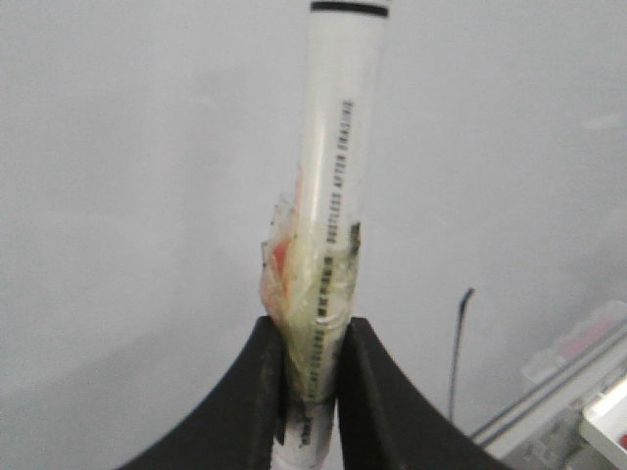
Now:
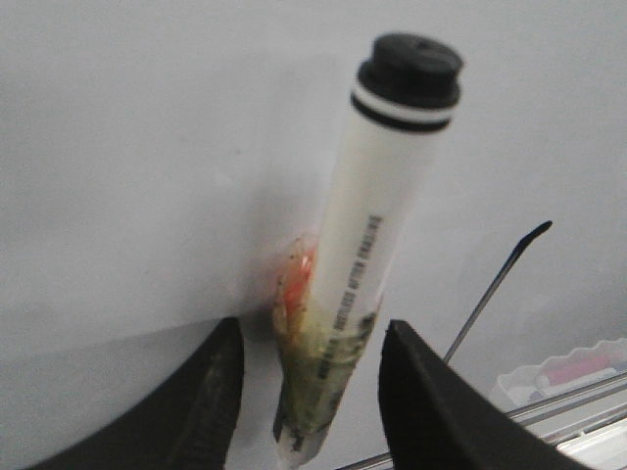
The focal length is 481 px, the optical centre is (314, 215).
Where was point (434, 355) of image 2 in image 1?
on the gripper
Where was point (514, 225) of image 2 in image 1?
[451, 297]
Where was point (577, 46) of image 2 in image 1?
[437, 221]
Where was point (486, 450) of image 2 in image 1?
on the gripper
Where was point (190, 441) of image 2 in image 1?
on the gripper
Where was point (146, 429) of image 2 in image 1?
on the gripper
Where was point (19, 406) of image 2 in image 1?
out of view
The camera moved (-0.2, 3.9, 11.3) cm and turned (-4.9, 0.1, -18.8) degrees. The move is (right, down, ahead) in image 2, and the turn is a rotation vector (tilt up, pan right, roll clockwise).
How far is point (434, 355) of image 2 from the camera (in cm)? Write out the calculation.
Same point in image 1: it moves with the camera, so can't triangulate
Depth ≈ 9.4 cm
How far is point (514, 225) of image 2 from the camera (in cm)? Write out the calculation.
Same point in image 1: (451, 297)
Lens distortion: small
Corrected for the turn = (451, 297) rotated by (4.9, -0.1, 18.8) degrees = (422, 295)
Shift in x = 422 - 514 = -92 px
Pixels from centre = 422 - 314 = 108 px
Depth = (focal length · move right - pixels from centre · move ahead) / shift = (481 · (-0.2) - 108 · 11.3) / (-92) = (-96.2 - 1220.4) / (-92) = -1316.6 / (-92) = 14.3 cm
